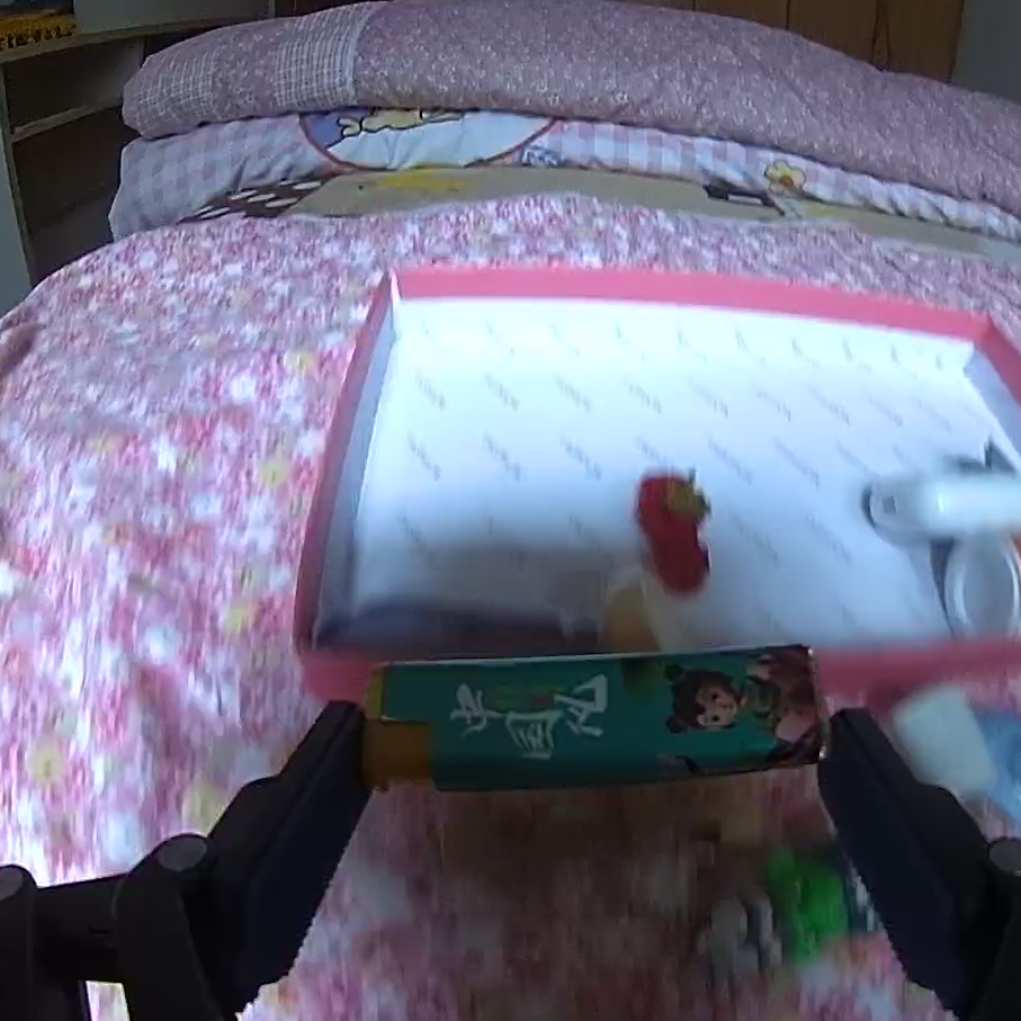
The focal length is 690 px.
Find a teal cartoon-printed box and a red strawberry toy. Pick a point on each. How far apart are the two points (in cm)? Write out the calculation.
Teal cartoon-printed box: pixel (600, 730), depth ≈ 10.6 cm
Red strawberry toy: pixel (673, 527), depth ≈ 21.0 cm
Difference in the image plane ≈ 4.0 cm
Depth difference = 21.0 − 10.6 = 10.4 cm
Total distance = √(difference in the image plane² + depth difference²) = √(4.0² + 10.4²) = 11.1 cm
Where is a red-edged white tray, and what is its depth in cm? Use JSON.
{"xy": [679, 287], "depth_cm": 27.4}
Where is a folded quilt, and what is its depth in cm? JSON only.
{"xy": [735, 88], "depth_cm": 62.8}
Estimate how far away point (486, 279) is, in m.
0.260
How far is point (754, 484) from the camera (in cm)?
23.7
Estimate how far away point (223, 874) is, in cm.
6.7
